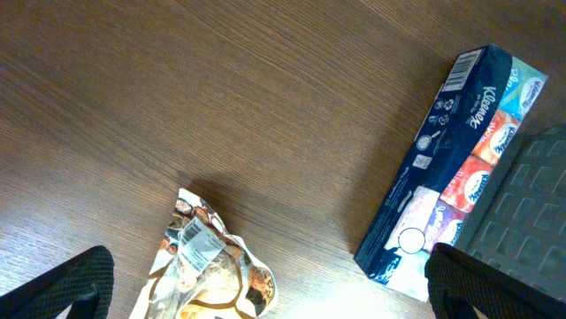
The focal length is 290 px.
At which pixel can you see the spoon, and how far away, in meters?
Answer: I'd need a view that shows the spoon, and this one doesn't.
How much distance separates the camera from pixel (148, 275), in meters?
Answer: About 0.311 metres
